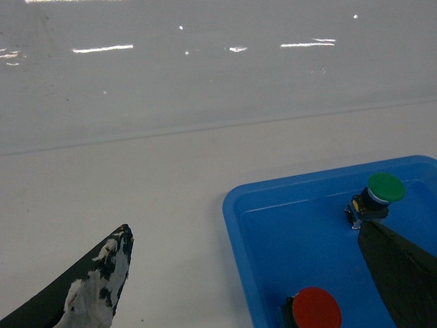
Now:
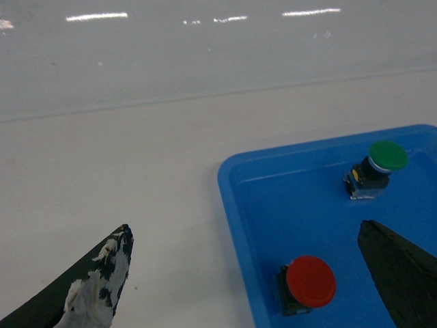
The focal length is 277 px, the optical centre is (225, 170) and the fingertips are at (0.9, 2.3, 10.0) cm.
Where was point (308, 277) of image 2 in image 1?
[314, 309]
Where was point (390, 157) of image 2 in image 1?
[388, 189]
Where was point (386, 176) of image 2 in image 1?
[386, 207]
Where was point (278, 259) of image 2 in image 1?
[284, 290]
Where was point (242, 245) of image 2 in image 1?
[247, 276]
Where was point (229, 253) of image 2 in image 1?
[234, 283]
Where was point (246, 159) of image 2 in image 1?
[251, 190]
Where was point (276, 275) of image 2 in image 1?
[281, 307]
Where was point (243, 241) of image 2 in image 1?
[249, 272]
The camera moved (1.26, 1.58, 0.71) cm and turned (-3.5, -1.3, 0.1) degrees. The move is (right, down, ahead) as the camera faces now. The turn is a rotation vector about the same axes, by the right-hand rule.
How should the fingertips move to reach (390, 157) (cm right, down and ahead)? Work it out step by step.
Same point in image 1: (388, 189)
Lens distortion: small
Corrected for the turn = (388, 189) rotated by (3.5, 1.3, -0.1) degrees = (396, 172)
Shift in y = 172 - 157 = 15 px
Pixels from centre = 172 - 170 = 2 px
Depth = (focal length * move down - pixels from centre * move ahead) / shift = (277 * 1.58 - 2 * 0.71) / 15 = (437.66 - 1.42) / 15 = 436.24 / 15 = 29.1 cm
Right of the camera = (x - centre x) * depth / focal length = (390 - 225) * 29.1 / 277 = 17.3 cm
Down from the camera = (y - centre y) * depth / focal length = (157 - 170) * 29.1 / 277 = -1.4 cm
From the fingertips = (right, down, depth) - fingertips = (17.3, -1.4, 29.1) - (0.9, 2.3, 10.0) = (16.4, -3.7, 19.1) cm
If I closed now, would that point be between the fingertips? no
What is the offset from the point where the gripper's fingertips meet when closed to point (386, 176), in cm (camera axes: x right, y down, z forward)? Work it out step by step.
Same point in image 1: (386, 207)
Lens distortion: small
Corrected for the turn = (386, 207) rotated by (3.5, 1.3, -0.1) degrees = (394, 190)
Shift in y = 190 - 176 = 14 px
Pixels from centre = 190 - 170 = 20 px
Depth = (focal length * move down - pixels from centre * move ahead) / shift = (277 * 1.58 - 20 * 0.71) / 14 = (437.66 - 14.2) / 14 = 423.46 / 14 = 30.2 cm
Right of the camera ~ 17.7 cm
Down from the camera ~ 0.7 cm
From the fingertips = (right, down, depth) - fingertips = (17.7, 0.7, 30.2) - (0.9, 2.3, 10.0) = (16.8, -1.6, 20.2) cm
If I closed now, would that point be between the fingertips? no
